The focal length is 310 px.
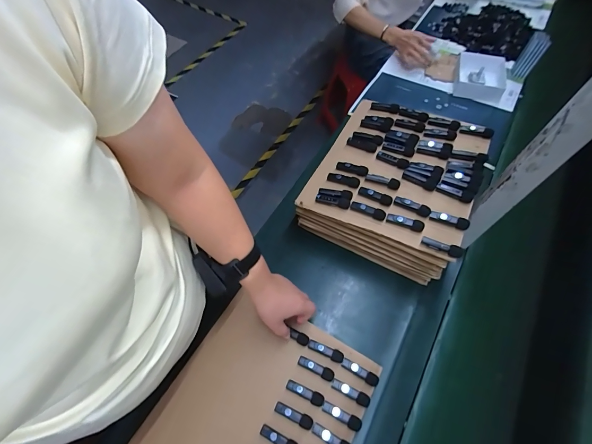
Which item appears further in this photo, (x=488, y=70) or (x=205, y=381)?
(x=488, y=70)

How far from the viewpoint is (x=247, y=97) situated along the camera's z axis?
2.002 meters

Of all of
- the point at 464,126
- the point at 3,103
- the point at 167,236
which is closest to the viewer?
the point at 3,103

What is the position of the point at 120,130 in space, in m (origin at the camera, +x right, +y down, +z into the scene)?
(-0.141, -0.074, 0.249)

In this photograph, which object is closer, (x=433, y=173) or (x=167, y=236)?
(x=167, y=236)

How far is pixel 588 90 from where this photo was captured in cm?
34.9

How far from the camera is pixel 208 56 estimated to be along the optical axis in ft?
6.978

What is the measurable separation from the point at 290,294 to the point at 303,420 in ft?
0.653

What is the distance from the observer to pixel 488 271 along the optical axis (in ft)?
2.000

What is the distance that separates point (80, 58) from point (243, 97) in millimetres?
1963

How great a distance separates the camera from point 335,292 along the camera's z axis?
617 mm

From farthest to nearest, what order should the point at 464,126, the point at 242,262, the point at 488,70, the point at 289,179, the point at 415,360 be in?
the point at 289,179
the point at 488,70
the point at 464,126
the point at 415,360
the point at 242,262

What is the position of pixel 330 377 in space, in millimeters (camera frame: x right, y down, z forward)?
(59, 264, 526)

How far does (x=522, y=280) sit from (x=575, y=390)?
0.828ft

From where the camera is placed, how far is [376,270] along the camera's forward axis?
2.125ft

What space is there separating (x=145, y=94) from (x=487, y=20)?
1.185 m

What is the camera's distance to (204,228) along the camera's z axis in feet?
1.374

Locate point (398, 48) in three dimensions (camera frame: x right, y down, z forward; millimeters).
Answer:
(325, -551, 985)

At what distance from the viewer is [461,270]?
2.043 feet

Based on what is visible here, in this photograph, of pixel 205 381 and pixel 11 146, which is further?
pixel 205 381

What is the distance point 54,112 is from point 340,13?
1123 millimetres

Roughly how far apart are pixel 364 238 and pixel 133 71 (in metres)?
0.459

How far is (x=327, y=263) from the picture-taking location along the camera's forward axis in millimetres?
677
